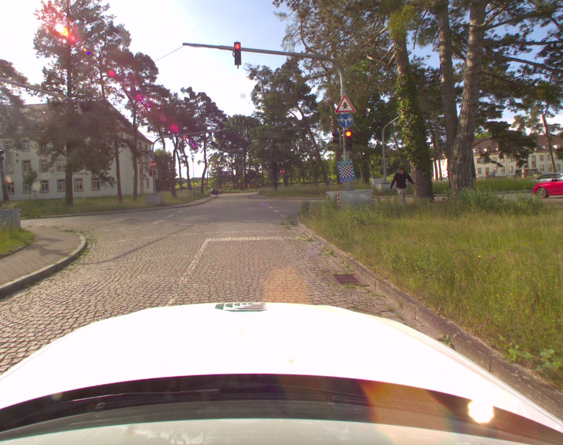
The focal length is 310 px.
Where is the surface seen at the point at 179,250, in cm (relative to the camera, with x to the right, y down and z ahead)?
(-258, 69, 767)

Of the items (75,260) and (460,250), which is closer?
(460,250)

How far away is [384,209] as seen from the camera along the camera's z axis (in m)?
10.8

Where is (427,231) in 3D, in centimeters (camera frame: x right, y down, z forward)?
(317, 14, 762)

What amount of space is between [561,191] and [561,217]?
593 inches

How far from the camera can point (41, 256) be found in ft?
23.5

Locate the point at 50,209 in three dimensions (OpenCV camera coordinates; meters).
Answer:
(-18.56, -0.89, 22.73)

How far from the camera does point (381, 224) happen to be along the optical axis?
8.90 metres

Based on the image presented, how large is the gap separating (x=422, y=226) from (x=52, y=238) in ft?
38.5

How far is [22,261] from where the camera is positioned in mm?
6600

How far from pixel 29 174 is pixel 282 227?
37.5m

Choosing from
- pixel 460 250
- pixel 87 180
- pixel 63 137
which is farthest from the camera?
pixel 87 180

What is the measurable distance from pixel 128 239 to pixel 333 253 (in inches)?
268

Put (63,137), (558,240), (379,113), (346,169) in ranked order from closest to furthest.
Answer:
(558,240), (63,137), (379,113), (346,169)

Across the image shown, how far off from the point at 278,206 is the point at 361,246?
613 inches

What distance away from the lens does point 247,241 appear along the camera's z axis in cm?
877

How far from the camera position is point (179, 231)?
11243 millimetres

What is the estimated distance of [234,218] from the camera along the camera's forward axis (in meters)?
15.0

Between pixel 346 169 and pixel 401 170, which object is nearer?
pixel 401 170

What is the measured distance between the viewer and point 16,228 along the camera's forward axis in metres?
9.81

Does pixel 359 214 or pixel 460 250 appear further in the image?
pixel 359 214

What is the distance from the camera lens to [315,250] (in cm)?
778

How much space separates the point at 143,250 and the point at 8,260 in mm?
3064
